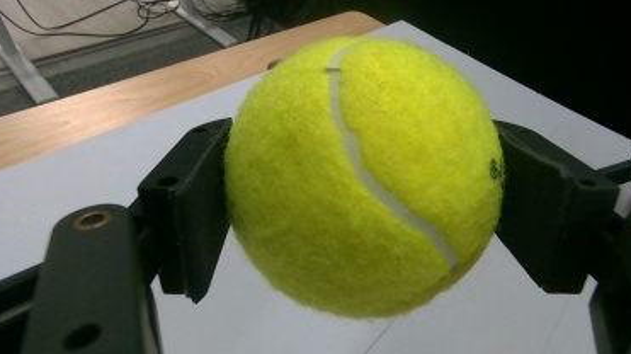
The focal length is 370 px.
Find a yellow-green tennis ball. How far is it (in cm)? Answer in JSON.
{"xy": [364, 160], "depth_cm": 7.3}
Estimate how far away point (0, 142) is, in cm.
34.8
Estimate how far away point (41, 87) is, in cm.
135.9
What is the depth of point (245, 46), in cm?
54.1
